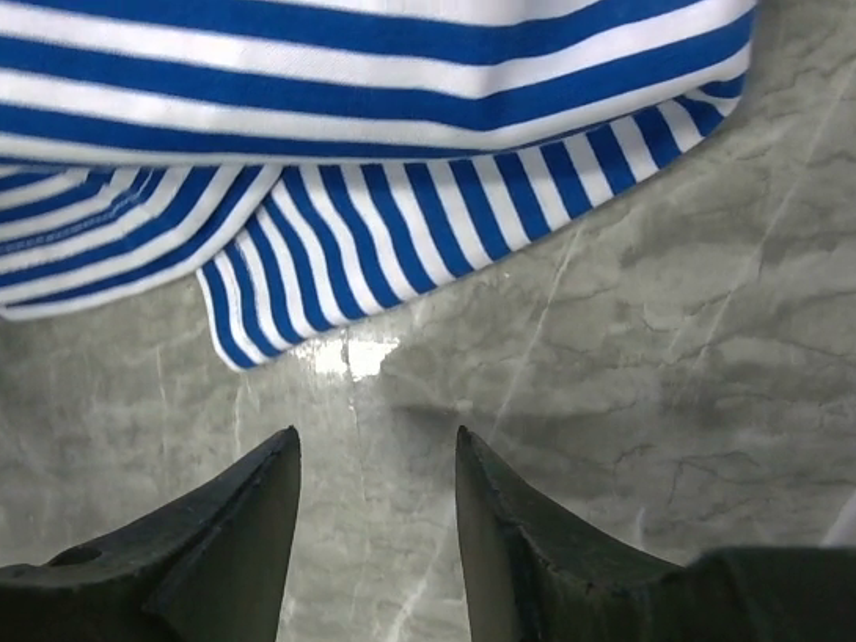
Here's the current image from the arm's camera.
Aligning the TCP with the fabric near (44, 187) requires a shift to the left.
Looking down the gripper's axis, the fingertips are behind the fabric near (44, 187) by 3.2 inches.
